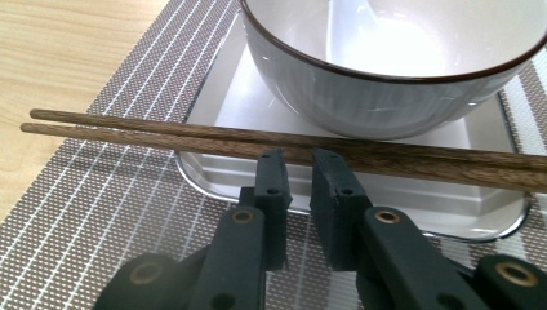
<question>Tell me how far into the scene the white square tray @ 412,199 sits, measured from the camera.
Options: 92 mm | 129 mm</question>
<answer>129 mm</answer>
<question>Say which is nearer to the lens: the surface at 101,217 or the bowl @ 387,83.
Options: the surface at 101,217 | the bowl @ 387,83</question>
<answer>the bowl @ 387,83</answer>
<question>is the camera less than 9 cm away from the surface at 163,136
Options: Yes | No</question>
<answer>No</answer>
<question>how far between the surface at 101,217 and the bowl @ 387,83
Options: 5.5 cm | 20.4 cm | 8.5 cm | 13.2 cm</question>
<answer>13.2 cm</answer>
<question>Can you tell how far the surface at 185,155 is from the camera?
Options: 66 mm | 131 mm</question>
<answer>131 mm</answer>
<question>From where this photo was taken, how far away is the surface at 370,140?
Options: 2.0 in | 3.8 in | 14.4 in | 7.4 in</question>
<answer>3.8 in</answer>
